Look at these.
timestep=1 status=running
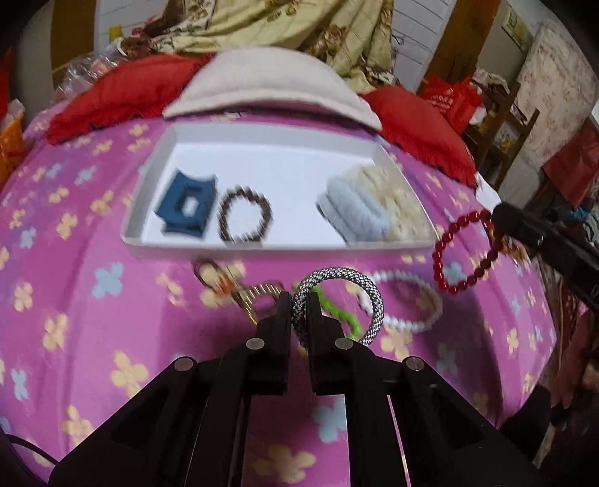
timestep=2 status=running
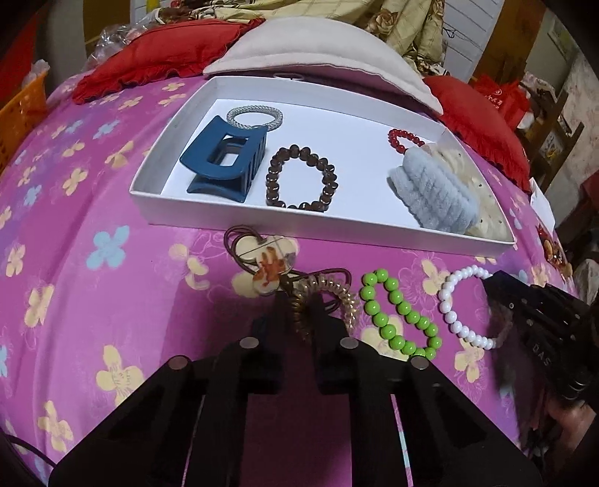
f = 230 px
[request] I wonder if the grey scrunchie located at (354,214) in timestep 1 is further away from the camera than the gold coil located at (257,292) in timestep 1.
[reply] Yes
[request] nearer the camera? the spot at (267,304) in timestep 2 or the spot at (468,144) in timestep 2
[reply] The spot at (267,304) in timestep 2
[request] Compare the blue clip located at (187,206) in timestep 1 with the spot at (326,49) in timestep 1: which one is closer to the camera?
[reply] The blue clip located at (187,206) in timestep 1
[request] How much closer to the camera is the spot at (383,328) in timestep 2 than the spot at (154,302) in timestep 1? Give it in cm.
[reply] 3.9 cm
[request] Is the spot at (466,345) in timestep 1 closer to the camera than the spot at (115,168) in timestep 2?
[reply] No
